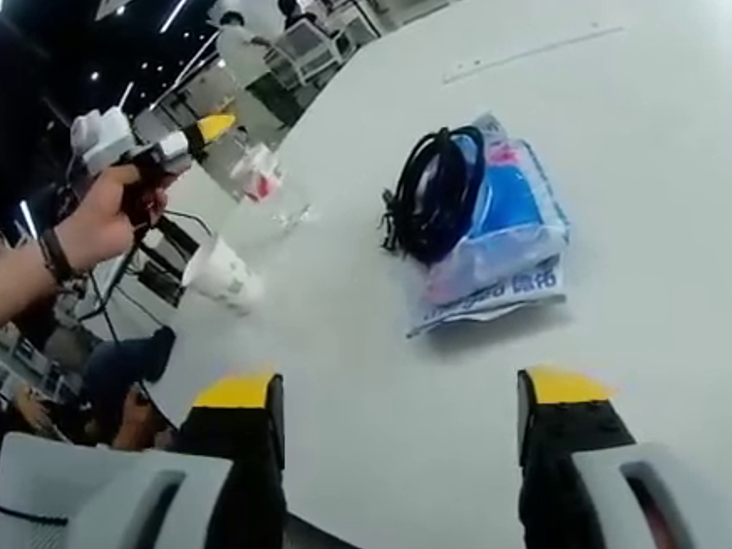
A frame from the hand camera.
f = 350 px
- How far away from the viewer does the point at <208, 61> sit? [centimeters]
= 425.8
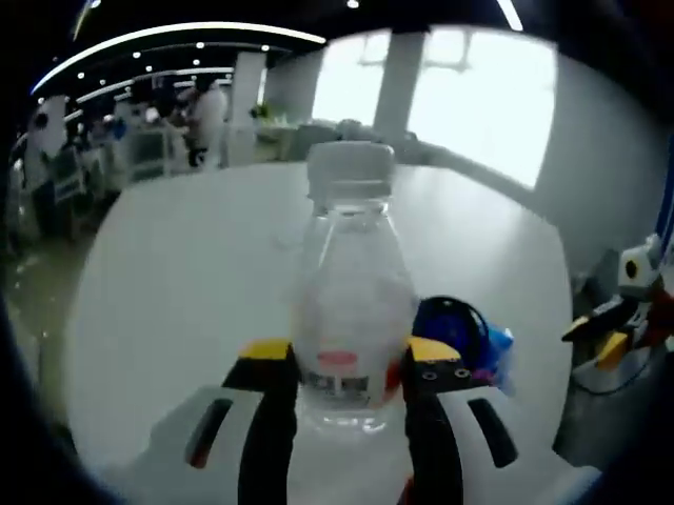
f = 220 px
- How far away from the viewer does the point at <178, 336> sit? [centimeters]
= 20.3
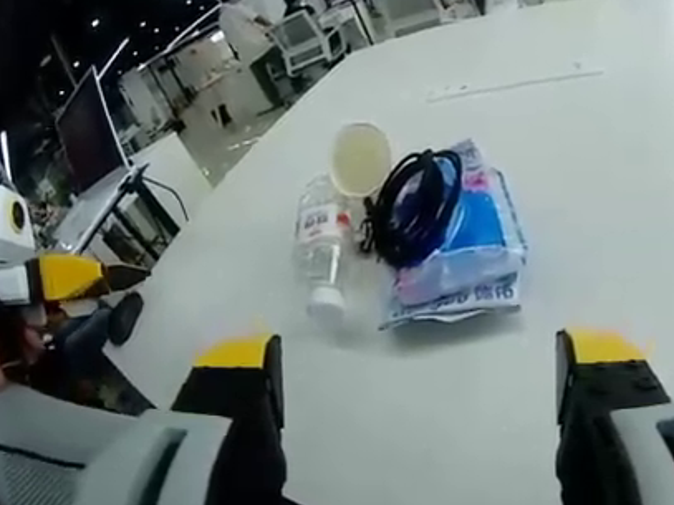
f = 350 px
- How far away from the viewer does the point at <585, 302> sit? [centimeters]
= 19.3
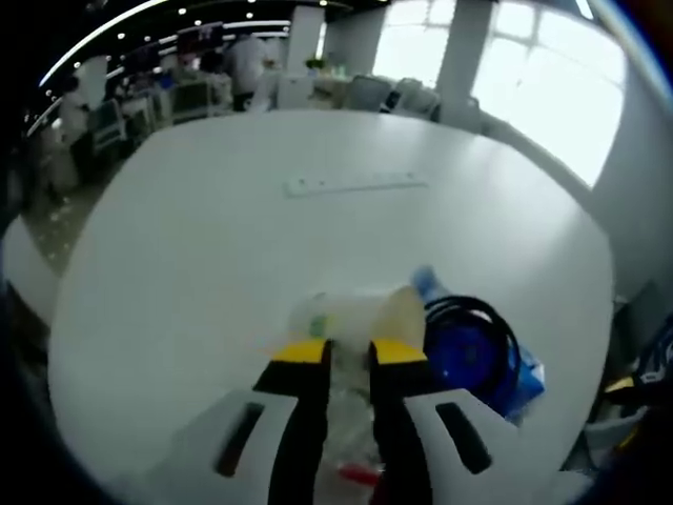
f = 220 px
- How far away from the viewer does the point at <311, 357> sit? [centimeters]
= 9.3
